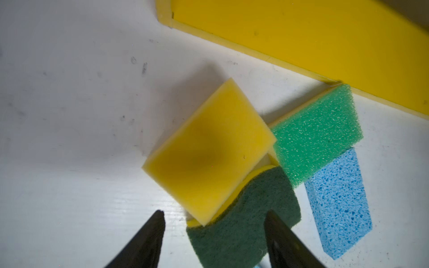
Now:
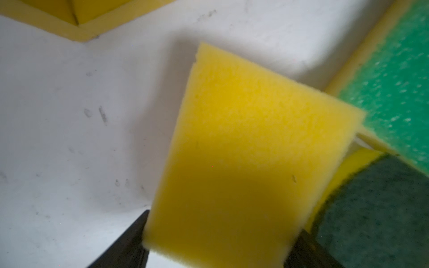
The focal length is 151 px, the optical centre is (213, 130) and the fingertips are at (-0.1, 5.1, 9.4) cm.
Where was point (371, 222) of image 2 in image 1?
[265, 194]
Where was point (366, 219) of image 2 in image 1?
[264, 192]
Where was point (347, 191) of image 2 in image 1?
[260, 177]
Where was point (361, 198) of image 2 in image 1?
[265, 181]
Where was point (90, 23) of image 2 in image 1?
[178, 22]
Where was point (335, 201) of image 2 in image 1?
[254, 179]
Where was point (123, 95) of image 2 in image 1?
[165, 67]
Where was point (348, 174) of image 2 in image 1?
[263, 171]
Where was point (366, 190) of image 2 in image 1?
[268, 178]
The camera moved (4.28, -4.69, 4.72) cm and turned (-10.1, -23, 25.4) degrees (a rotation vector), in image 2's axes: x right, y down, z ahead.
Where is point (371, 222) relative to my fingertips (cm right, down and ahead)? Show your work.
In image 1: (265, 194)
Lens distortion: small
Corrected for the turn = (265, 194) rotated by (10.1, 23, -25.4) degrees = (367, 129)
Disparity in y = 129 - 222 = -93 px
Pixels from centre = 129 - 130 = -1 px
Depth = (focal length * move down - pixels from centre * move ahead) / disparity = (151 * (-4.69) - (-1) * 4.72) / (-93) = (-708.19 - (-4.72)) / (-93) = -703.47 / (-93) = 7.6 cm
Right of the camera: about 7.9 cm
Down from the camera: about 4.3 cm
Offset = (right, down, depth) - fingertips = (7.9, 4.3, 7.6) - (-0.1, 5.1, 9.4) = (8.0, -0.8, -1.8) cm
Would closing now pinch that exact spot? no
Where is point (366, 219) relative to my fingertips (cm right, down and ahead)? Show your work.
In image 1: (264, 192)
Lens distortion: small
Corrected for the turn = (264, 192) rotated by (10.1, 23, -25.4) degrees = (364, 127)
Disparity in y = 127 - 219 = -92 px
Pixels from centre = 127 - 130 = -3 px
Depth = (focal length * move down - pixels from centre * move ahead) / disparity = (151 * (-4.69) - (-3) * 4.72) / (-92) = (-708.19 - (-14.16)) / (-92) = -694.03 / (-92) = 7.5 cm
Right of the camera: about 7.7 cm
Down from the camera: about 4.2 cm
Offset = (right, down, depth) - fingertips = (7.7, 4.2, 7.5) - (-0.1, 5.1, 9.4) = (7.8, -0.9, -1.9) cm
Would closing now pinch that exact spot? no
